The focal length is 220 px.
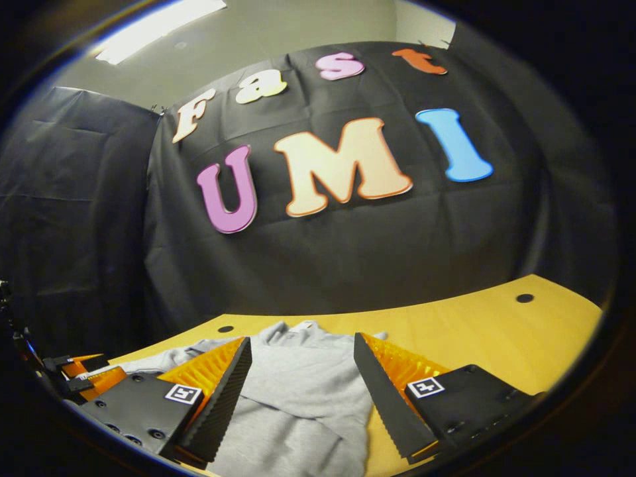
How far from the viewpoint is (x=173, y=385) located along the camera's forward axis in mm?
56

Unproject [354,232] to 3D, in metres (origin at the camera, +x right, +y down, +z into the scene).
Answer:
(0.105, -0.018, 0.594)

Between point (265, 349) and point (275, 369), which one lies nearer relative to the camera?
point (275, 369)

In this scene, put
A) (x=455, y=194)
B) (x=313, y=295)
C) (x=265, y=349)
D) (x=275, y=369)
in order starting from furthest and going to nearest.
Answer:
(x=313, y=295) → (x=455, y=194) → (x=265, y=349) → (x=275, y=369)

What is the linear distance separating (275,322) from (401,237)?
486 millimetres

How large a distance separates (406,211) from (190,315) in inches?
39.60

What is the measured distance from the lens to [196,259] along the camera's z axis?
774mm

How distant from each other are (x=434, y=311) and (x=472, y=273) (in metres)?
0.174

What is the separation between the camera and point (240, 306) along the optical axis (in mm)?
729

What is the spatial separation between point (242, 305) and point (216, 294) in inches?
5.26

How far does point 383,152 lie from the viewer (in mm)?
557

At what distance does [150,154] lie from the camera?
851mm

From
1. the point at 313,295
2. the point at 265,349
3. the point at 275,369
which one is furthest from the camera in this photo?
the point at 313,295

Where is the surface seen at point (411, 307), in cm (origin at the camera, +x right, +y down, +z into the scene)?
(27.5, 22.3, 54.1)

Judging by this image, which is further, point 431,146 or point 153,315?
point 153,315

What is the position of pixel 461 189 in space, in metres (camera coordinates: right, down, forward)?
(0.411, -0.160, 0.487)

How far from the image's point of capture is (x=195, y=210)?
75.9cm

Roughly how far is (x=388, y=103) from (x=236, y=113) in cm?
60.9

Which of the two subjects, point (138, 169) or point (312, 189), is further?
point (138, 169)

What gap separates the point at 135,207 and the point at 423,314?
1.290 metres

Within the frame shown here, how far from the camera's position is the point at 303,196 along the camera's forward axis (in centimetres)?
63.0

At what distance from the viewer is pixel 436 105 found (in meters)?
0.483

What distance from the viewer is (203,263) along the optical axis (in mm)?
764
